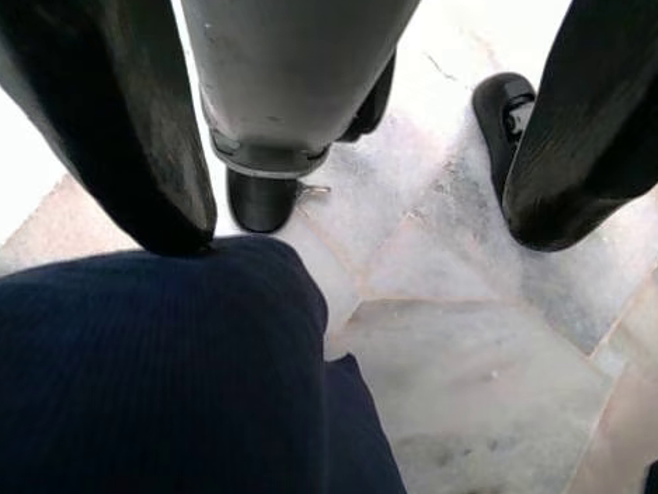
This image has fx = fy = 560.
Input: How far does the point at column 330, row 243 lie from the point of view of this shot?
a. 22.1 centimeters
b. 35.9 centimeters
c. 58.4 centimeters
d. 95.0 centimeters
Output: c. 58.4 centimeters
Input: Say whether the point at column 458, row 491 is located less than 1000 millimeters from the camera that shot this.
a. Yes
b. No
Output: a. Yes
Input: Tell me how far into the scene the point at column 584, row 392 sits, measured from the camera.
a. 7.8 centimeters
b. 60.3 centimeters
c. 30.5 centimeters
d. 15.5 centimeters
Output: b. 60.3 centimeters
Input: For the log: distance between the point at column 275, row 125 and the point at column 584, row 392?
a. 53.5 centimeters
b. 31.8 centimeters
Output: a. 53.5 centimeters
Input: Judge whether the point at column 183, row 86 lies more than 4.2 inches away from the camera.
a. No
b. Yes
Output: a. No
